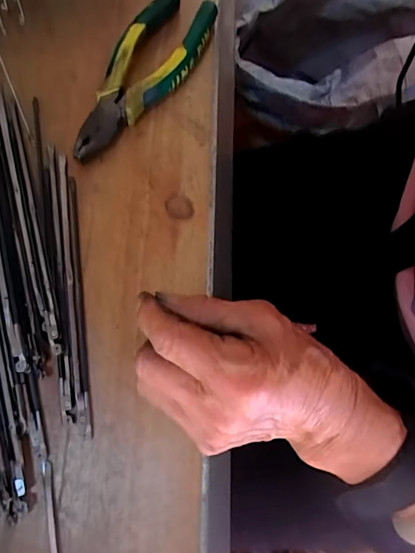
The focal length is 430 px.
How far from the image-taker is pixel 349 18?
759 millimetres

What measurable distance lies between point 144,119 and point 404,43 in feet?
1.32

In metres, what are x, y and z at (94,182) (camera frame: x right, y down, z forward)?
(-0.079, -0.065, 0.292)

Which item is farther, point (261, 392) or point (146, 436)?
point (146, 436)

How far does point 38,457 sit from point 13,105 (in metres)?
0.24

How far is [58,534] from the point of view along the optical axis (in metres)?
0.23

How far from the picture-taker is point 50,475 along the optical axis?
238 mm

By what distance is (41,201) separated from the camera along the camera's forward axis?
28.4cm

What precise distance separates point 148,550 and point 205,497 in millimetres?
42

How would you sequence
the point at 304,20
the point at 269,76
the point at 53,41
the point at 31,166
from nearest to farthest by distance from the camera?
the point at 31,166, the point at 53,41, the point at 269,76, the point at 304,20

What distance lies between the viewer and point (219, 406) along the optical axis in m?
0.20

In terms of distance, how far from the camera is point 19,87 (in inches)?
11.81

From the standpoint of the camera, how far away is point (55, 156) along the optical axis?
11.77 inches

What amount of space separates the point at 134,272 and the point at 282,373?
12.0 cm

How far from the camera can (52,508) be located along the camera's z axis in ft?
0.77

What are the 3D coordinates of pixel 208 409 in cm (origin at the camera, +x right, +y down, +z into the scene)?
(0.0, 6.3, 20.2)

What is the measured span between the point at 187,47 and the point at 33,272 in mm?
196

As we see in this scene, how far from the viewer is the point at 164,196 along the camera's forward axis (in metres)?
0.29

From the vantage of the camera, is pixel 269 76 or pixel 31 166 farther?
pixel 269 76

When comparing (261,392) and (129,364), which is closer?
(261,392)

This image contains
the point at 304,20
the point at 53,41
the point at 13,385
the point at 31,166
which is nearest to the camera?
the point at 13,385

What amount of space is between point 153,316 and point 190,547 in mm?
134

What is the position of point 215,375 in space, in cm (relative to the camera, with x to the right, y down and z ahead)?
(0.3, 4.6, 19.6)
